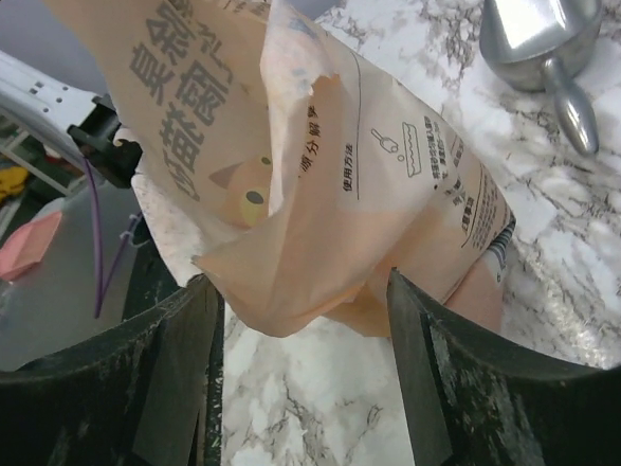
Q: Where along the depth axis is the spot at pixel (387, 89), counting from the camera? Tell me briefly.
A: Looks like 170mm.
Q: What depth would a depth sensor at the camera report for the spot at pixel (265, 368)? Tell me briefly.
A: The camera is 321mm from the spot at pixel (265, 368).
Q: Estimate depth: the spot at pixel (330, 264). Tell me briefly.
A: Close to 141mm.
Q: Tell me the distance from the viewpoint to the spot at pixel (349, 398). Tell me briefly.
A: Approximately 265mm.
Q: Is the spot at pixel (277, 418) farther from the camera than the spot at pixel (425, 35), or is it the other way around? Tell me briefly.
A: The spot at pixel (425, 35) is further away.
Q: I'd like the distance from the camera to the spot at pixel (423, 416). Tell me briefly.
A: Roughly 101mm.
